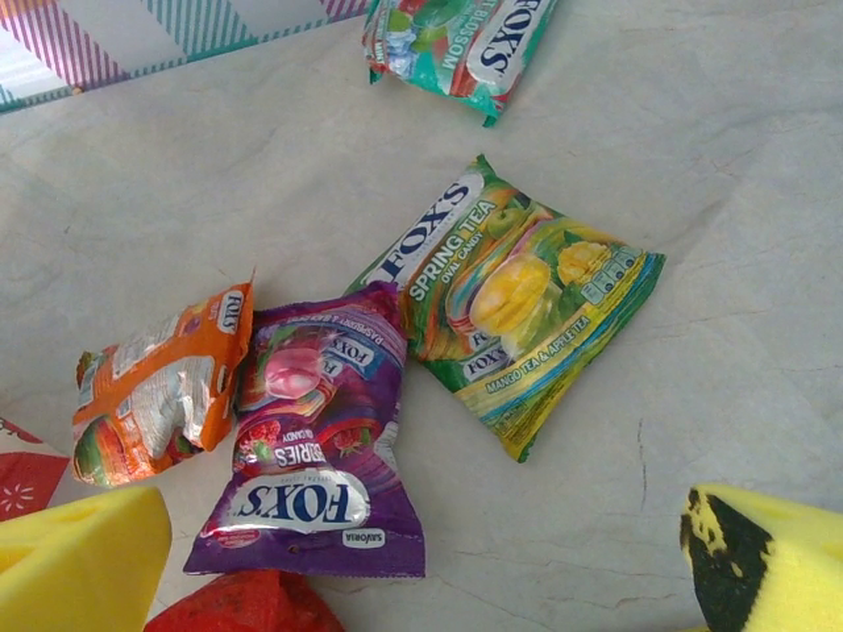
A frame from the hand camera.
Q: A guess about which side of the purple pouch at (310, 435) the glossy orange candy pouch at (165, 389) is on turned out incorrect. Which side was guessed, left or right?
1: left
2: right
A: 2
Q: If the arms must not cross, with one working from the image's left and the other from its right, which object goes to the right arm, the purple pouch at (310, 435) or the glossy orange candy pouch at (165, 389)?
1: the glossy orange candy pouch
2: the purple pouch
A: 2
